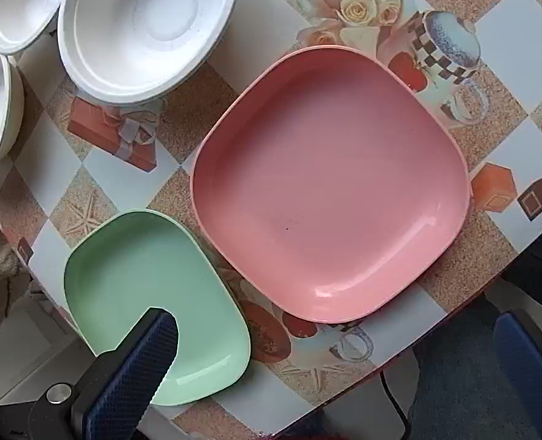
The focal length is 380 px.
lens-to-spot at pixel column 467, row 221 distance (centimeters):
21.8
camera range to the spot at pixel column 89, row 131 (centimeters):
27.0
range to the spot at pixel column 284, row 274 (centimeters):
25.2
